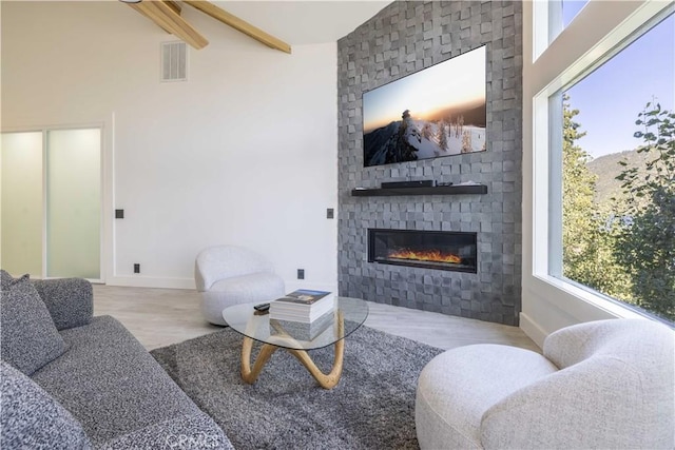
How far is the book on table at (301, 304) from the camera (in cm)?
176.2
